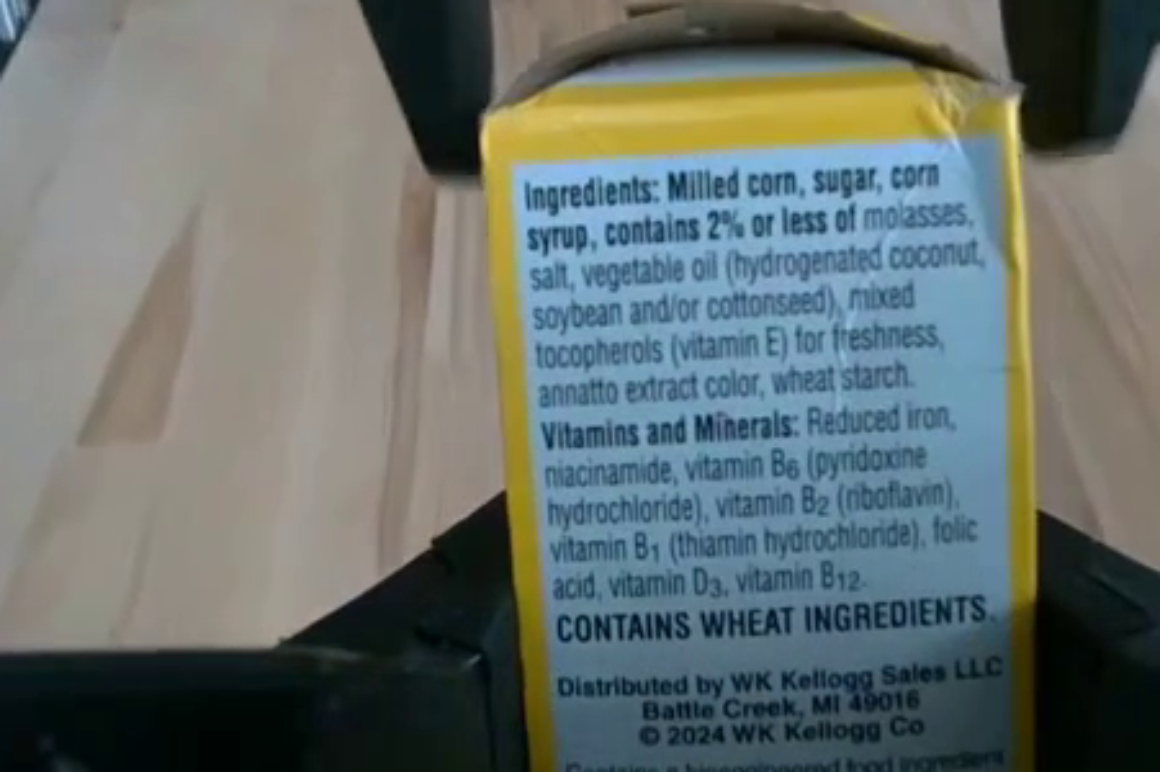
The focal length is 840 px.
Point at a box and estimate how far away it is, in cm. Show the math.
Location: (757, 158)
Edge pixels: (503, 410), (1027, 389)
Size in pixels = sqrt((1027 - 503)**2 + (410 - 389)**2) = 524 px
Real size ~ 4.0 cm
Distance from the camera = focal length * real size / size in pixels = 840 * 4.0 / 524 = 6.4 cm
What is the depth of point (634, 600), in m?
0.065
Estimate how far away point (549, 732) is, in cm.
6.6
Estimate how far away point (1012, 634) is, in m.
0.066
